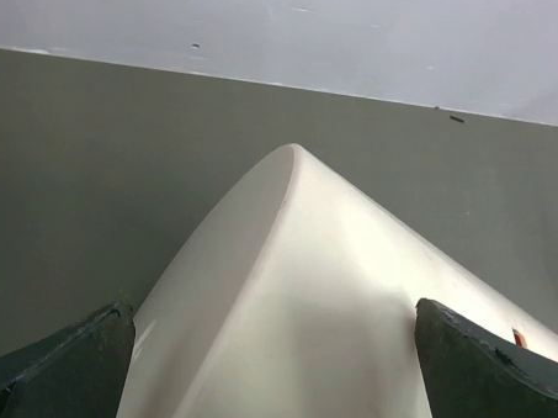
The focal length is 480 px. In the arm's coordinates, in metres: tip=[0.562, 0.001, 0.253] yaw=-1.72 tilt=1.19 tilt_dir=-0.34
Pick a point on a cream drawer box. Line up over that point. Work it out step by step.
Cream drawer box: at (299, 324)
Going straight down, the gripper lands at: (271, 313)
Offset right in the image ≈ -0.001 m
Offset up in the image ≈ -0.006 m
Image right, in the arm's axes = (cos(yaw), sin(yaw)) = (cos(-1.72), sin(-1.72)) = (-0.149, -0.989)
Image up, in the arm's axes = (-sin(yaw), cos(yaw)) = (0.989, -0.149)
Move = offset right · image right + offset up · image up = -0.001 · (-0.149, -0.989) + (-0.006) · (0.989, -0.149) = (-0.006, 0.002) m
New position = tip + move = (0.562, 0.001) + (-0.006, 0.002) = (0.556, 0.003) m
Distance to move = √((-0.006)² + 0.002²) = 0.006 m
Already lined up (within 0.02 m)? 0.006 < 0.02, so yes
